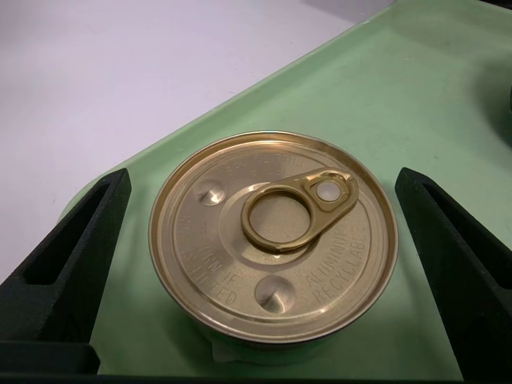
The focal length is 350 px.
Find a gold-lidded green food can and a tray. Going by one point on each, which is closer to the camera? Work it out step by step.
Gold-lidded green food can: pixel (273, 227), depth ≈ 8.6 cm
Tray: pixel (396, 92), depth ≈ 16.9 cm
Comparison: 8.6 < 16.9
Answer: gold-lidded green food can
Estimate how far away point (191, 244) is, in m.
0.084
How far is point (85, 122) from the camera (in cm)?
16.8
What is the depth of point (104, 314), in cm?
11.4
